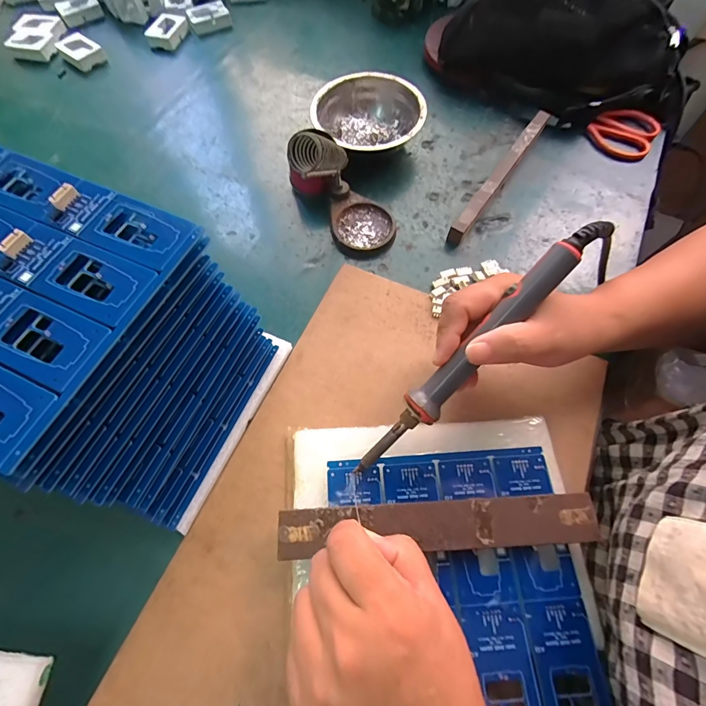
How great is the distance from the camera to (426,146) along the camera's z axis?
44.2 centimetres

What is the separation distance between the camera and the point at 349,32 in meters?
0.548

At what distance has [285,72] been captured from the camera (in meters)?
0.495

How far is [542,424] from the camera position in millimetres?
291

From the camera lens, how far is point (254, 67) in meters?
0.499

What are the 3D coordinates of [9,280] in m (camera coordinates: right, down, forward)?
(-0.197, -0.042, 0.208)

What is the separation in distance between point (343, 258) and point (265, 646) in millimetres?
330

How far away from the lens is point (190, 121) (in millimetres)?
463

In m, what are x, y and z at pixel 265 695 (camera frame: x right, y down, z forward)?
(-0.056, 0.222, 0.235)

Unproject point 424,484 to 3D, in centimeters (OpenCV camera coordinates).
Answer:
(5.2, 9.6, 26.5)

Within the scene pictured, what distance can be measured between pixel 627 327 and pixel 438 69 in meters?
0.428

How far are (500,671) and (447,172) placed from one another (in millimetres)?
453

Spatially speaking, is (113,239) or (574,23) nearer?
(113,239)

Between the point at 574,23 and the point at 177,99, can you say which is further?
the point at 177,99

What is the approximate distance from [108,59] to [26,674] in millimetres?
685

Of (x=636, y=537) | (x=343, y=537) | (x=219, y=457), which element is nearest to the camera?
(x=343, y=537)

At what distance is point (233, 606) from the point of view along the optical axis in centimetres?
25.4

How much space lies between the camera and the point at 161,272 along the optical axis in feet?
0.706

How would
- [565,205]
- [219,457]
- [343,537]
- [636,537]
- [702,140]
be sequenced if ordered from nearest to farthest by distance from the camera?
[343,537] → [636,537] → [219,457] → [565,205] → [702,140]

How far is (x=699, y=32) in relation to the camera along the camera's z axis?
18.36 inches

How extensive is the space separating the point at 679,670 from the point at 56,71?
839 mm

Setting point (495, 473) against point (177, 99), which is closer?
point (495, 473)

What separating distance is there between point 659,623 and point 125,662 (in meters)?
0.316
